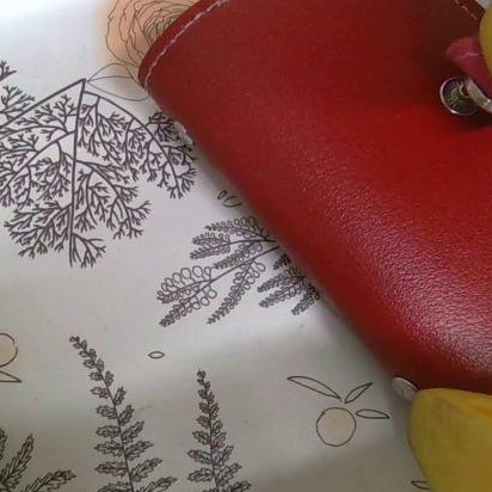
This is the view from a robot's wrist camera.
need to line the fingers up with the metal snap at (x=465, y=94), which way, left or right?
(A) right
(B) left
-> A
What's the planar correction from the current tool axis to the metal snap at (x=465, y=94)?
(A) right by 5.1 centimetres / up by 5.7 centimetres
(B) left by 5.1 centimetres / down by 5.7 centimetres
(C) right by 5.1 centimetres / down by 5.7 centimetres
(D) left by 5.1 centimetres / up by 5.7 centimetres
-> A
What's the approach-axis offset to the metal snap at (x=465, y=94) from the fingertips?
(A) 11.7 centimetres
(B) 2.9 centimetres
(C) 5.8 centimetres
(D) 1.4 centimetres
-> B
